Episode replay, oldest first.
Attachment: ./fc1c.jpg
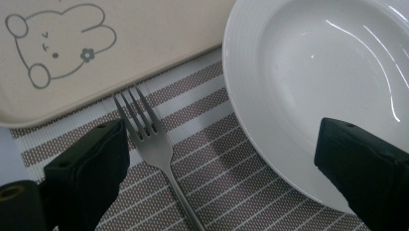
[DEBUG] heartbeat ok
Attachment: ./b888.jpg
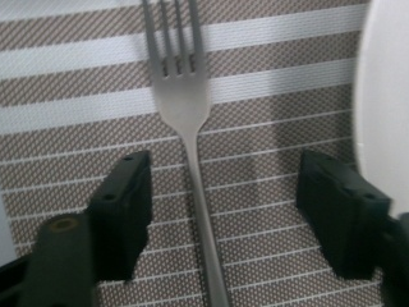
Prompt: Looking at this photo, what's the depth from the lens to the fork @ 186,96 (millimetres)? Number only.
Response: 122

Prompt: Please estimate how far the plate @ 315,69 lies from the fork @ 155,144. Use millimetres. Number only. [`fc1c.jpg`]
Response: 157

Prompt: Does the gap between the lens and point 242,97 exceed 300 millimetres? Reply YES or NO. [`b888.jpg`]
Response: NO.

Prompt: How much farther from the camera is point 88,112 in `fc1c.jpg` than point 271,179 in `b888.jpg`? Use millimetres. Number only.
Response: 32

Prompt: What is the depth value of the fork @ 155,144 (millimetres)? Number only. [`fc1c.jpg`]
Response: 164

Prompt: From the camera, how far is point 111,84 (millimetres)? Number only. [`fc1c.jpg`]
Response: 171

